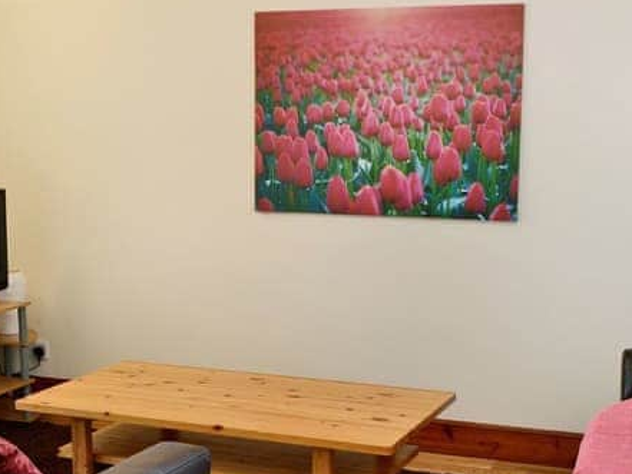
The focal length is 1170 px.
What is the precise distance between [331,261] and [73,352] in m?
1.55

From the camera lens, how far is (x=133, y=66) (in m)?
5.72

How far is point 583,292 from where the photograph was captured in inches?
197

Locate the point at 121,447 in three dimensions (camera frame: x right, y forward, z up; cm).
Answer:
(-72, 424, -78)

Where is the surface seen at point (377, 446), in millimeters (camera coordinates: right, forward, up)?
(192, 3607, -649)

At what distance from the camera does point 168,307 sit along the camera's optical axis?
576 centimetres

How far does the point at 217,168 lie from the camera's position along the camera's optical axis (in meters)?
5.59

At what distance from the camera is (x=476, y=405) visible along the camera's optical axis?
205 inches

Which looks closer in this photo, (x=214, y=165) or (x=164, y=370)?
(x=164, y=370)

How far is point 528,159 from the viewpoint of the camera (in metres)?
5.05

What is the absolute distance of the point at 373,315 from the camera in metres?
5.36

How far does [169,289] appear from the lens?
575 centimetres

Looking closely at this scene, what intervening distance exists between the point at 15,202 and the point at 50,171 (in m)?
0.28

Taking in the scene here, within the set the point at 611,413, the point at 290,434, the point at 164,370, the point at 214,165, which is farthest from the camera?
the point at 214,165

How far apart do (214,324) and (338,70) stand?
1361mm

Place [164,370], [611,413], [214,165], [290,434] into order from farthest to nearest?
[214,165], [164,370], [290,434], [611,413]

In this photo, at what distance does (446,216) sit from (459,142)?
0.33 m

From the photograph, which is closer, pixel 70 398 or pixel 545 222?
pixel 70 398

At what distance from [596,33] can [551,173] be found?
592 millimetres

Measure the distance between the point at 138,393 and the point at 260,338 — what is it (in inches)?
52.9

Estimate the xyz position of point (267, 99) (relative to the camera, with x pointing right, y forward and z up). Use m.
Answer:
(-0.23, 5.44, 0.63)

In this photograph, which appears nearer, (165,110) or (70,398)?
(70,398)

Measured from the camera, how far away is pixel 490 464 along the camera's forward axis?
5.11 meters
